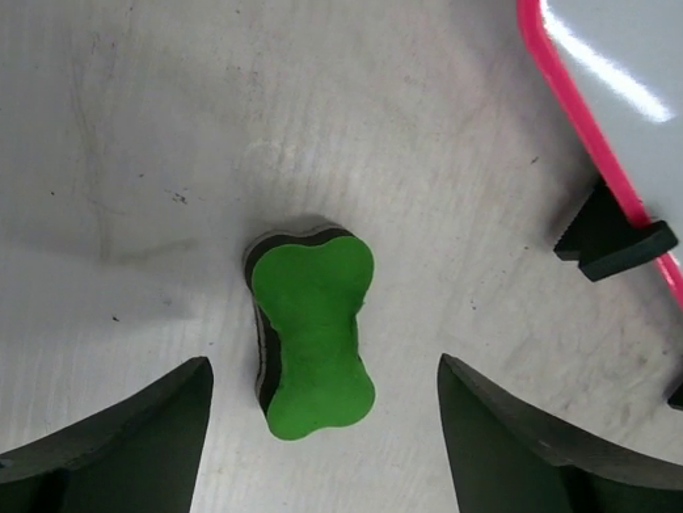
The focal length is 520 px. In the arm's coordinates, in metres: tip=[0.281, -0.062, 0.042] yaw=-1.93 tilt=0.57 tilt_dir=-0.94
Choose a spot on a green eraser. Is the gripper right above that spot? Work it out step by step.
Green eraser: at (307, 280)
Going straight down, the gripper lands at: (305, 339)
Offset right in the image ≈ 0.003 m
Offset up in the image ≈ 0.018 m
Image right, in the arm's axes = (cos(yaw), sin(yaw)) = (cos(-1.93), sin(-1.93)) = (-0.352, -0.936)
Image up, in the arm's axes = (-sin(yaw), cos(yaw)) = (0.936, -0.352)
Move = offset right × image right + offset up × image up = 0.003 × (-0.352, -0.936) + 0.018 × (0.936, -0.352) = (0.016, -0.009) m
New position = tip + move = (0.281, -0.062) + (0.016, -0.009) = (0.297, -0.071) m
Distance to move = √(0.016² + (-0.009)²) = 0.018 m
Lined up (within 0.02 m)? 0.018 < 0.02, so yes
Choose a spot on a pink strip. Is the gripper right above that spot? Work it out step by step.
Pink strip: at (531, 25)
Going straight down, the gripper lands at: (305, 339)
Offset right in the image ≈ 0.059 m
Offset up in the image ≈ 0.090 m
Image right, in the arm's axes = (cos(yaw), sin(yaw)) = (cos(-1.93), sin(-1.93)) = (-0.352, -0.936)
Image up, in the arm's axes = (-sin(yaw), cos(yaw)) = (0.936, -0.352)
Move = offset right × image right + offset up × image up = 0.059 × (-0.352, -0.936) + 0.090 × (0.936, -0.352) = (0.063, -0.087) m
New position = tip + move = (0.281, -0.062) + (0.063, -0.087) = (0.344, -0.149) m
Distance to move = √(0.063² + (-0.087)²) = 0.107 m
Lined up (within 0.02 m)? 0.107 ≥ 0.02, so no
